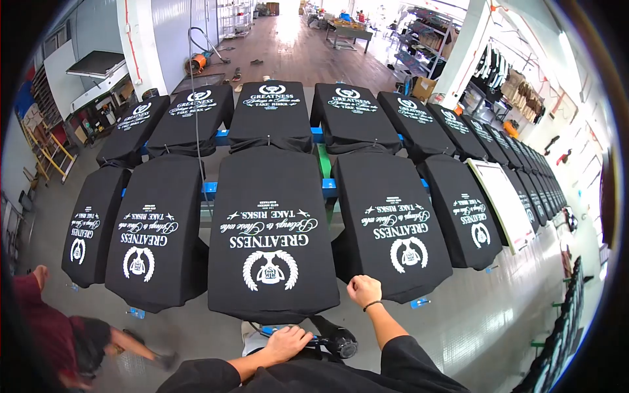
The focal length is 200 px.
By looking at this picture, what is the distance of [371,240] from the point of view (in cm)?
67.9

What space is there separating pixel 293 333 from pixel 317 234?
333 millimetres

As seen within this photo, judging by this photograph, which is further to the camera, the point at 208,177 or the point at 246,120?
the point at 208,177

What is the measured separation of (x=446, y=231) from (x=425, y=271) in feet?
0.95

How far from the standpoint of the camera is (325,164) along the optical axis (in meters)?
1.02

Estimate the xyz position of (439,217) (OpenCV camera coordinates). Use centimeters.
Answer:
(64.8, 10.1, 84.5)

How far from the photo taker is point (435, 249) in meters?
0.68

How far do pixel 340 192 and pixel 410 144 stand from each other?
0.61 m

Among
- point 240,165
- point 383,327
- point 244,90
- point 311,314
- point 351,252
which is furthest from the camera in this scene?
point 244,90

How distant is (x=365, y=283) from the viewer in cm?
54.8

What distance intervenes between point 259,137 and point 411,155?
2.923ft

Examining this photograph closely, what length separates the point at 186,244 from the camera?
0.61 m

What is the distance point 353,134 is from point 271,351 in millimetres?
976

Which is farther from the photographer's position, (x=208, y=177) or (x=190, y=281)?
(x=208, y=177)

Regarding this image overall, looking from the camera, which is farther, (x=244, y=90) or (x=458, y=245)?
(x=244, y=90)

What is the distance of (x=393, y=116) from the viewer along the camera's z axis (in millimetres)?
1182

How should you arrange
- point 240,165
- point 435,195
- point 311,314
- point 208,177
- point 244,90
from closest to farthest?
point 311,314 → point 240,165 → point 435,195 → point 244,90 → point 208,177

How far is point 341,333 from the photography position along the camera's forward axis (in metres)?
0.50

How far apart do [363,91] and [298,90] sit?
19.22 inches

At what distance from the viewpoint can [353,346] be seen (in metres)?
0.44

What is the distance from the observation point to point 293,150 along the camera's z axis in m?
0.89

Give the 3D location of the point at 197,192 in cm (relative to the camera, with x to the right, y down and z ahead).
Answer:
(-46.2, -1.8, 75.0)

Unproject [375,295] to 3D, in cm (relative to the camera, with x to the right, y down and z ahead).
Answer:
(20.3, 29.8, 53.4)
